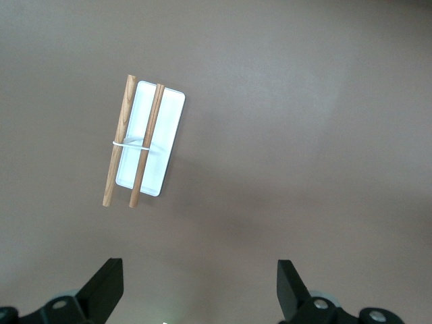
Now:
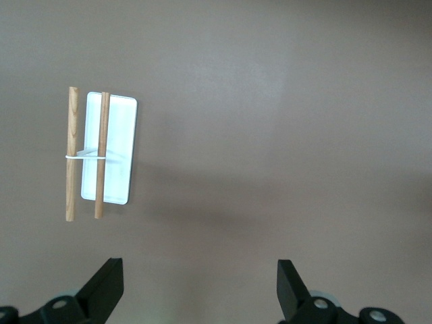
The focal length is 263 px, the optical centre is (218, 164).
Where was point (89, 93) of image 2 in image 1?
[139, 82]
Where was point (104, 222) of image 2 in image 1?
[133, 210]
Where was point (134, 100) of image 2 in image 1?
[183, 95]
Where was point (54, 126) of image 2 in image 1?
[100, 109]
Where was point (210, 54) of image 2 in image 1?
[266, 59]
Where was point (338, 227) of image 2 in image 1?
[368, 254]
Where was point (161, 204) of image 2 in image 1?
[192, 202]
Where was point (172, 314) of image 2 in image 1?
[184, 311]
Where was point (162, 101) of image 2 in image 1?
[210, 100]
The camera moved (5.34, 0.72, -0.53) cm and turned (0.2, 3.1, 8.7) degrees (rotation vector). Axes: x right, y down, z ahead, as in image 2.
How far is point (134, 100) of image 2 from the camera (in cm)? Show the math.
Same point in image 1: (183, 95)
Lens distortion: small
Without the rotation = (183, 95) rotated by (-0.2, -3.1, -8.7) degrees = (158, 103)
Shift in x = 158 - 134 = 24 px
Pixels from centre = 158 - 218 = -60 px
Depth = (focal length * move right - pixels from centre * move ahead) / shift = (263 * 5.34 - (-60) * (-0.53)) / 24 = (1404.42 - 31.8) / 24 = 1372.62 / 24 = 57.2 cm
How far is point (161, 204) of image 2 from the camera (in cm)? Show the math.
Same point in image 1: (192, 202)
Lens distortion: small
Without the rotation = (192, 202) rotated by (-0.2, -3.1, -8.7) degrees = (184, 208)
Shift in x = 184 - 161 = 23 px
Pixels from centre = 184 - 218 = -34 px
Depth = (focal length * move right - pixels from centre * move ahead) / shift = (263 * 5.34 - (-34) * (-0.53)) / 23 = (1404.42 - 18.02) / 23 = 1386.4 / 23 = 60.3 cm
